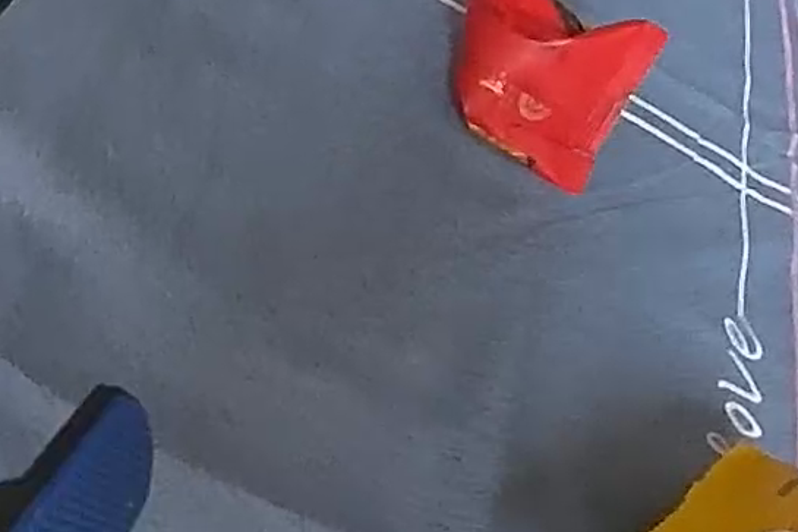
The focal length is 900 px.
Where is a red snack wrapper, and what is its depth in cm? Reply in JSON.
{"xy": [543, 81], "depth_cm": 31.7}
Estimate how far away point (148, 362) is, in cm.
20.7
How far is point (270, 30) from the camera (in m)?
0.295
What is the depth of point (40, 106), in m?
0.229
